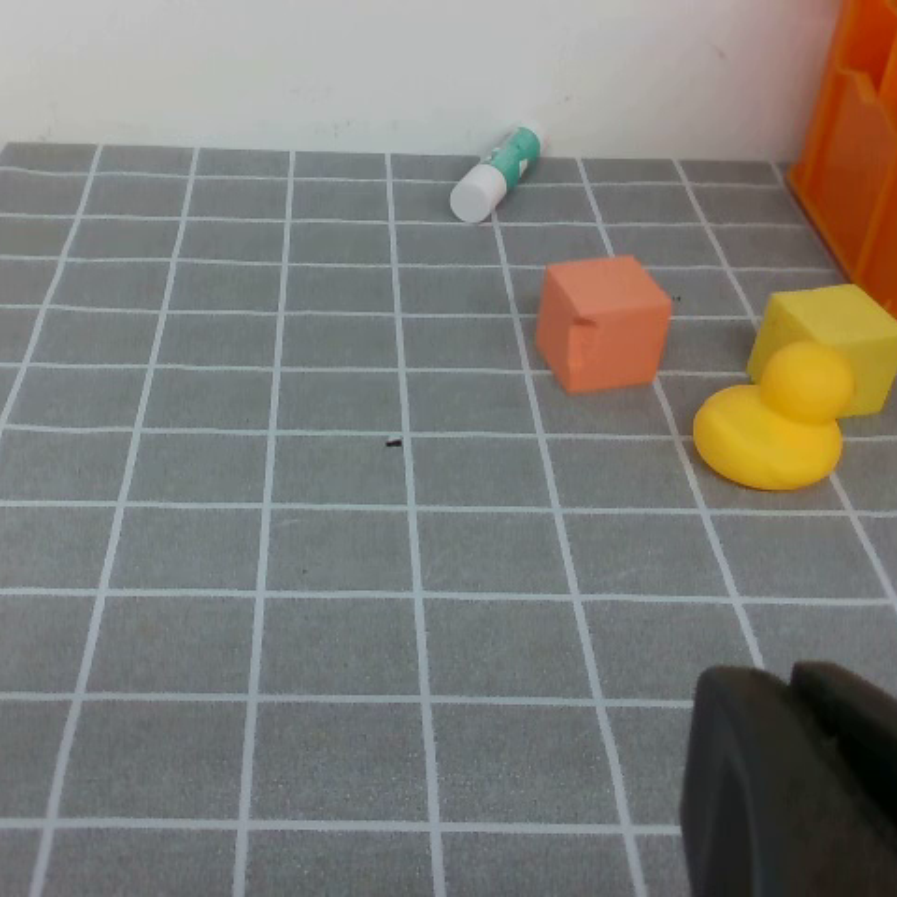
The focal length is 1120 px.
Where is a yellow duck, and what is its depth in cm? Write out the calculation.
Position in the image: (767, 434)
Endpoints: (759, 386), (822, 479)
Size in pixels = √((822 - 759)² + (479 - 386)²) = 112 px
Actual size ≈ 3.7 cm
Depth = focal length · actual size / size in pixels = 1120 · 3.7 / 112 = 37.0 cm
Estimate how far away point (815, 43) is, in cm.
54.6
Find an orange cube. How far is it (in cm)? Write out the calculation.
Position in the image: (606, 313)
Endpoints: (539, 324), (668, 324)
Size in pixels = 668 - 539 = 129 px
Actual size ≈ 5.0 cm
Depth = focal length · actual size / size in pixels = 1120 · 5.0 / 129 = 43.4 cm
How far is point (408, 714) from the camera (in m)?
0.315
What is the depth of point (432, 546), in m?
0.366
